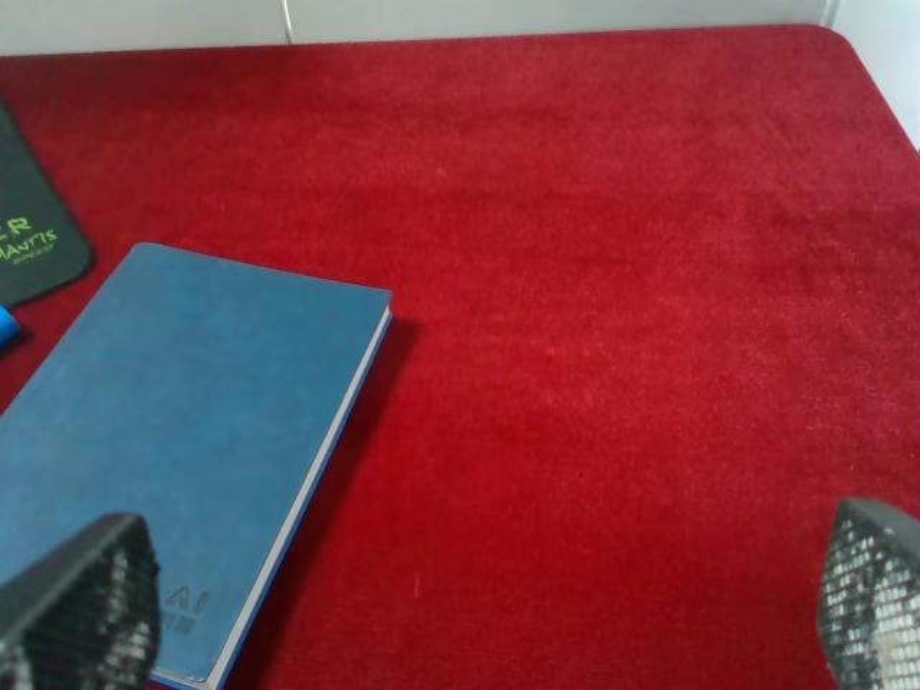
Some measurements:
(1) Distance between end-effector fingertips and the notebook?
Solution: 0.320 meters
